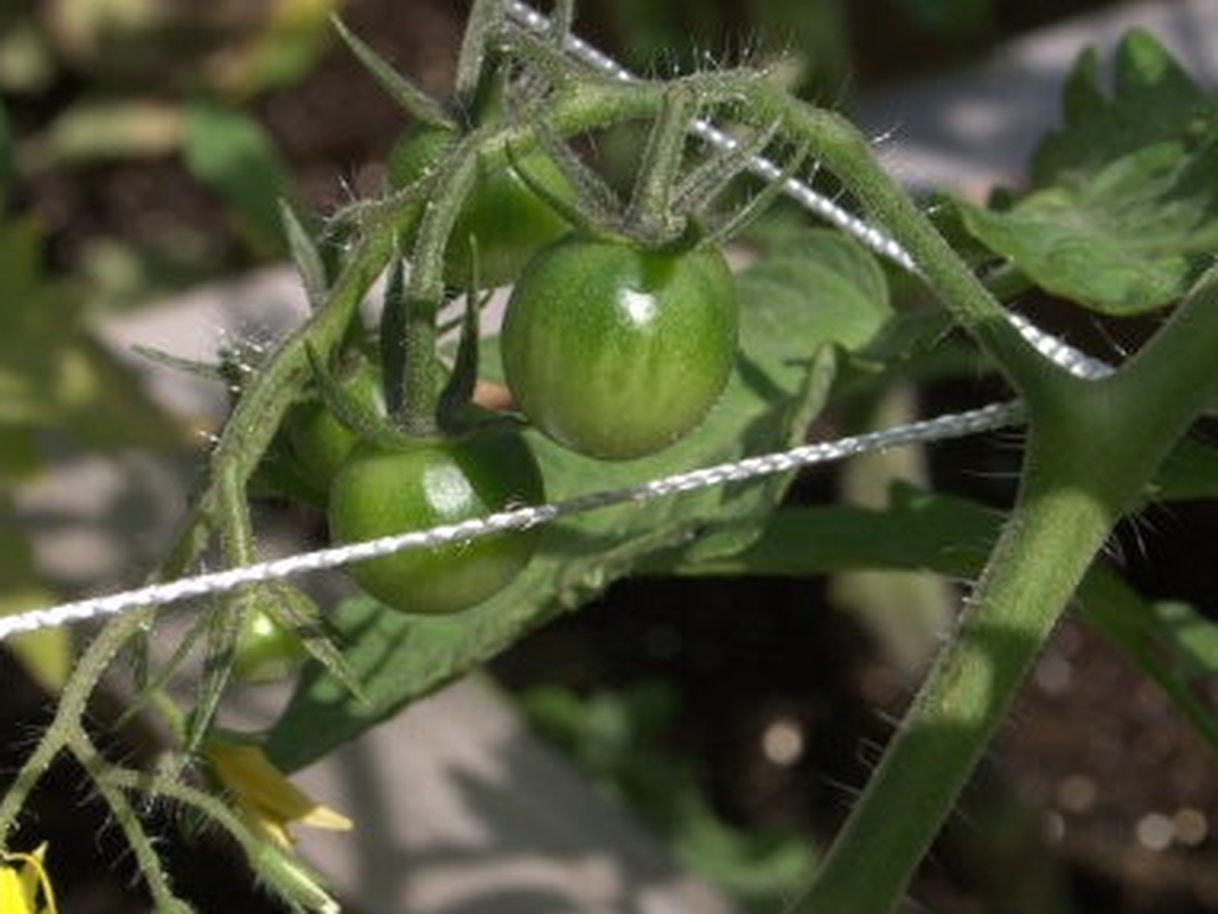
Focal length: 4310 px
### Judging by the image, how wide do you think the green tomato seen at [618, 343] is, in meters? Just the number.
0.022

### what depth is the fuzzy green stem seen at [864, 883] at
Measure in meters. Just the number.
0.427

